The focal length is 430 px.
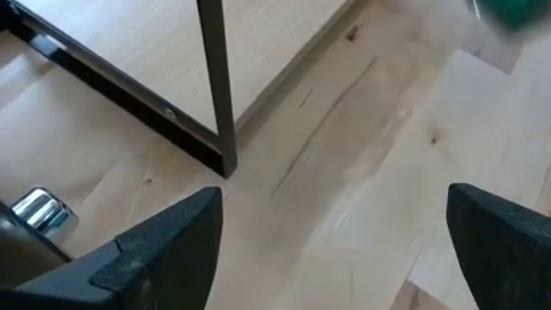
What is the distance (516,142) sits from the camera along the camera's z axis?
0.29 m

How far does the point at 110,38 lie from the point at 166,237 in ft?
0.70

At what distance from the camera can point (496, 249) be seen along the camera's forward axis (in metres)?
0.08

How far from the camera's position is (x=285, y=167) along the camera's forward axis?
275mm

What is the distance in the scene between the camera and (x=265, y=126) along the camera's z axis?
0.29m

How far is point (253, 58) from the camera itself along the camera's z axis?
0.844 ft

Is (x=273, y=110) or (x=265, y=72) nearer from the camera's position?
(x=265, y=72)

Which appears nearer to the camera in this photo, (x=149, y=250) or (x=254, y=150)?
(x=149, y=250)

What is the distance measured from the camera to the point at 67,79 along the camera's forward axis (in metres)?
0.30

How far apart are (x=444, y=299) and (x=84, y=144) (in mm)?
233

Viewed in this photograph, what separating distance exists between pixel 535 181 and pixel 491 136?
3.9 centimetres

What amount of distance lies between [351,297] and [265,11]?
0.18m

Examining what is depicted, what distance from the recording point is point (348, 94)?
1.001 ft

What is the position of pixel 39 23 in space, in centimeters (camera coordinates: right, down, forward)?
(-14.5, -8.1, 26.5)

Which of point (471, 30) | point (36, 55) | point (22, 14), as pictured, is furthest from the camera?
point (471, 30)

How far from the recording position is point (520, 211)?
8.5cm

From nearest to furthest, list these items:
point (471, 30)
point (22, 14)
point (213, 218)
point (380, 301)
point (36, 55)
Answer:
point (213, 218) → point (380, 301) → point (22, 14) → point (36, 55) → point (471, 30)

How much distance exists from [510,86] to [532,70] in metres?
0.03

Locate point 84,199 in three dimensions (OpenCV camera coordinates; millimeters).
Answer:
(-111, 26, 258)

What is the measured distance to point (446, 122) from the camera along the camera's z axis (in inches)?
11.70

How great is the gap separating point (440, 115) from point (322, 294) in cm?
15.0

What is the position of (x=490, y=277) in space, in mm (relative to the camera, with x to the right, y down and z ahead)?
(43, 24, 86)
